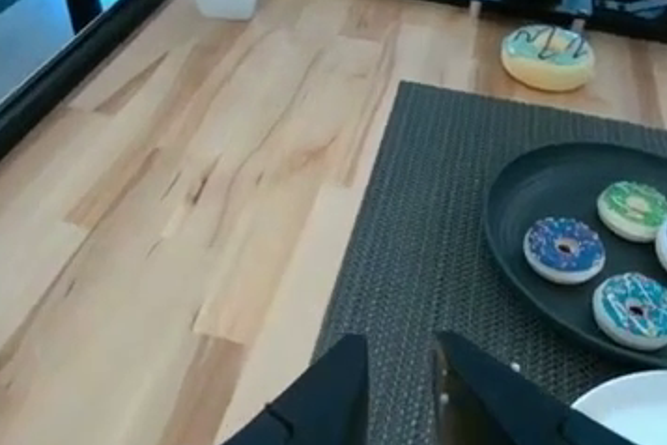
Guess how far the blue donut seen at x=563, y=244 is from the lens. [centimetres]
Close to 38.3 cm.

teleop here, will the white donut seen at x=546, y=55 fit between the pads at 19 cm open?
yes

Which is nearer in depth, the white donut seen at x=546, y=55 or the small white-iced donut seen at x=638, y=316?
It looks like the small white-iced donut is nearer.

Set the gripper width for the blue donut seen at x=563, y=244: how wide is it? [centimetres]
About 5.0 cm.

